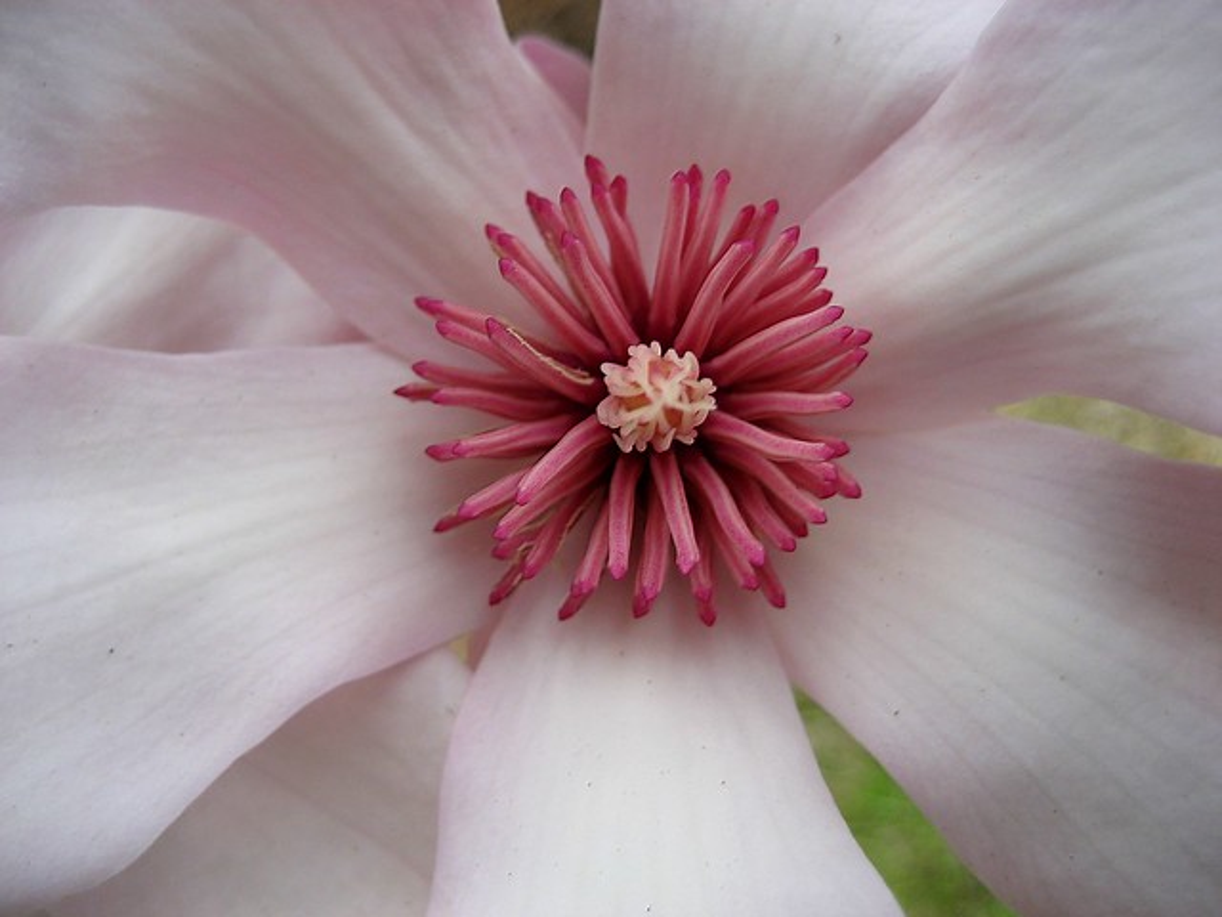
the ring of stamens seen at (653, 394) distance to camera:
6.0 inches.
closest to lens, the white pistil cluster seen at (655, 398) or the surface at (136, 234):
The white pistil cluster seen at (655, 398).
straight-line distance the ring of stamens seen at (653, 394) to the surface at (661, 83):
0.9 inches.
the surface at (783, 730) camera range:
6.2 inches.
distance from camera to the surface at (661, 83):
6.2 inches.
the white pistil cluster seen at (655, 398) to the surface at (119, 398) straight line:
1.5 inches.
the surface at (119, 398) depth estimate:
6.1 inches.
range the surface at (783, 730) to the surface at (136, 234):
2.8 inches.
